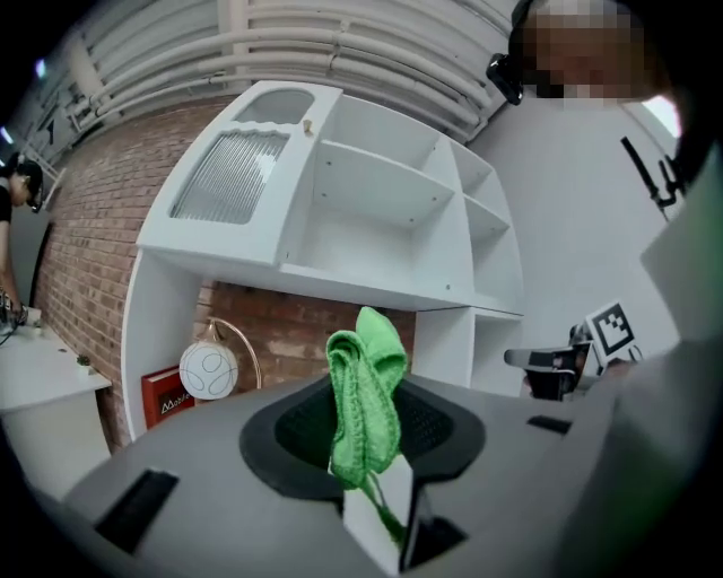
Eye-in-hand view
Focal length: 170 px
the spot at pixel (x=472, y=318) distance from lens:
13.8 inches
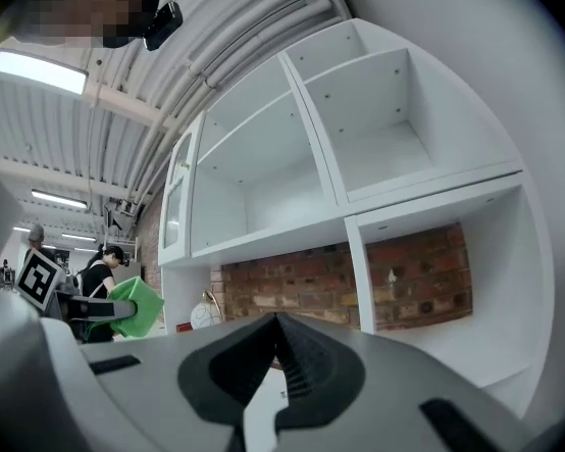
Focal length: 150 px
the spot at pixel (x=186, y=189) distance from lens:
17.8 inches
